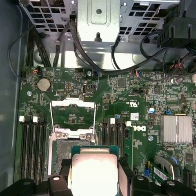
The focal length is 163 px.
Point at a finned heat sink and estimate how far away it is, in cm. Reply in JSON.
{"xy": [176, 128], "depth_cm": 24.4}
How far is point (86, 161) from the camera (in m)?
0.14
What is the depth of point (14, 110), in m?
0.25
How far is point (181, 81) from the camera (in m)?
0.26
